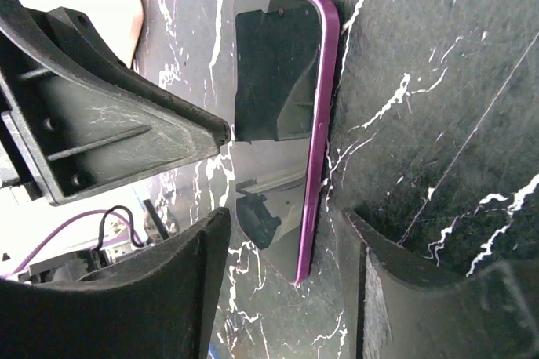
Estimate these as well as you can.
Is the lilac case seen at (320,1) located on the left relative to the gripper in this image?
No
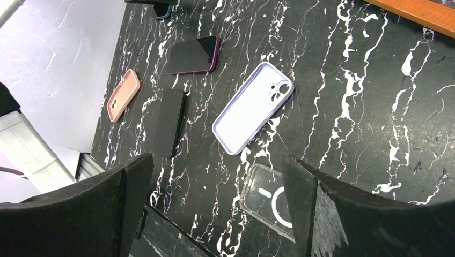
Is the black phone seen at (173,99) located on the left relative to the gripper in this image?
Yes
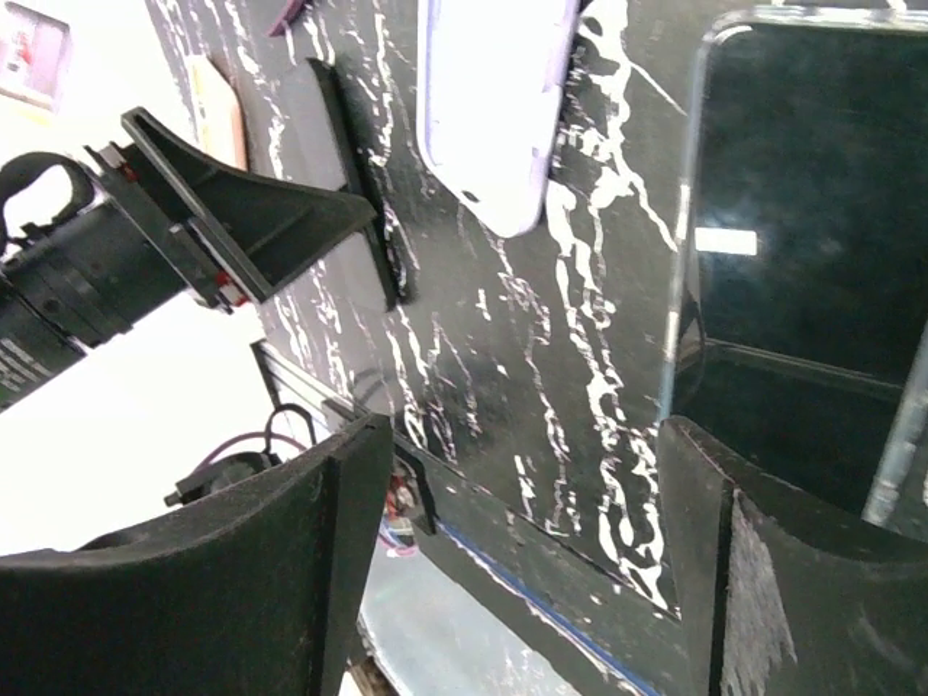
Is the phone seen at (863,112) located on the left relative to the gripper in this image?
No
